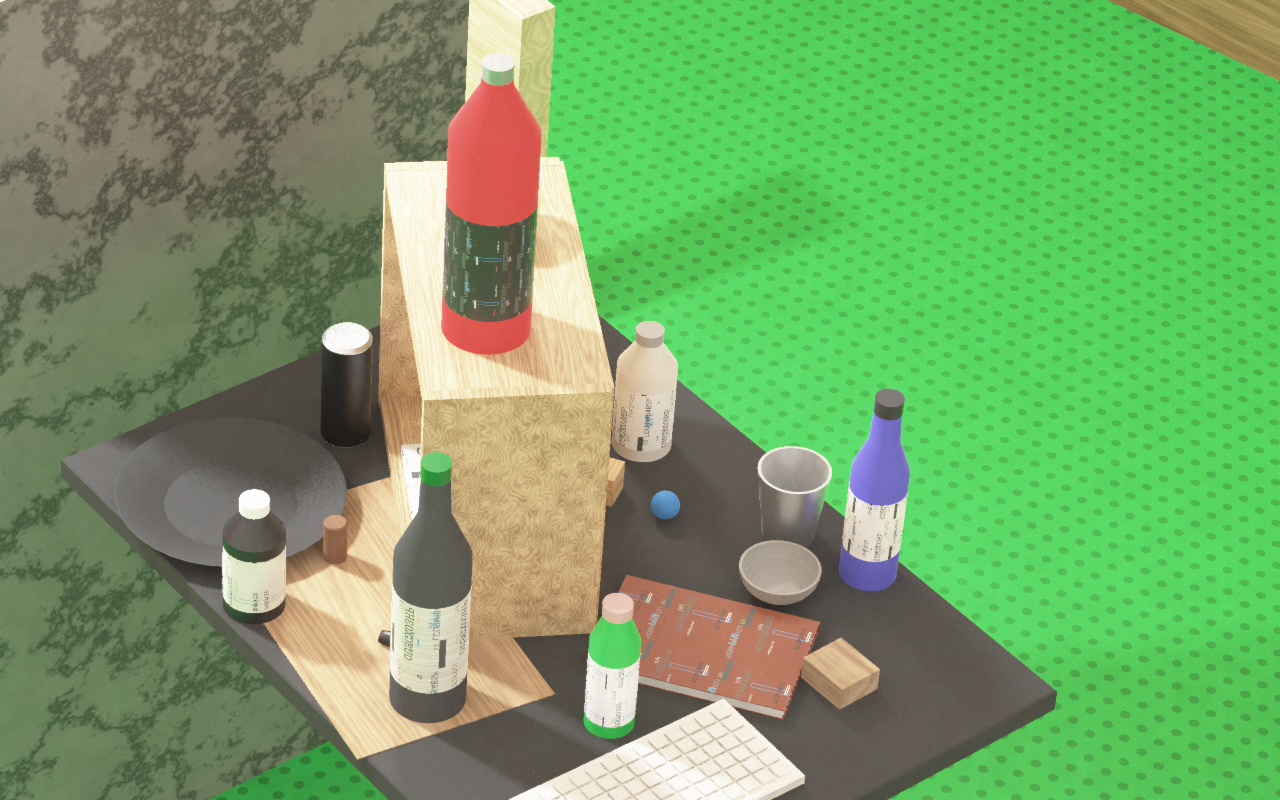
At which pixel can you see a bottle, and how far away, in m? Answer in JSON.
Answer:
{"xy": [612, 670], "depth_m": 3.883}

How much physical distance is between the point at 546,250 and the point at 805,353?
170.6 centimetres

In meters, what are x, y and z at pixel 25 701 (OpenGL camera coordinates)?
(-0.706, -0.346, -4.622)

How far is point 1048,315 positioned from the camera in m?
5.808

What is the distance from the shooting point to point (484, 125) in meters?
3.745

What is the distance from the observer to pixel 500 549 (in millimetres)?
3967

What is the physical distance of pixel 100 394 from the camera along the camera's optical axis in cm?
442.8

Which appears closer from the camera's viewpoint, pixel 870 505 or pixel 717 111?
pixel 870 505

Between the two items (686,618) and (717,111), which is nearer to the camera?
(686,618)

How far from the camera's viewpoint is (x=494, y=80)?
3730 mm

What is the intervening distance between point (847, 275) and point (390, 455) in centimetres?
173.3

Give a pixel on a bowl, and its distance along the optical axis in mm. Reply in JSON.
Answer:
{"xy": [779, 572], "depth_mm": 4141}

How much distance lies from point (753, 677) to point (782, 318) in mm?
1808

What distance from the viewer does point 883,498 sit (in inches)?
159.70

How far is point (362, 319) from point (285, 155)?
0.296m

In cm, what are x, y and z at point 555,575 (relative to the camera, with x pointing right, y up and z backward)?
(-8.4, -17.4, -400.0)

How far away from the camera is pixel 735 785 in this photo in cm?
387.5

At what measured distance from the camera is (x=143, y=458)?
4.199m
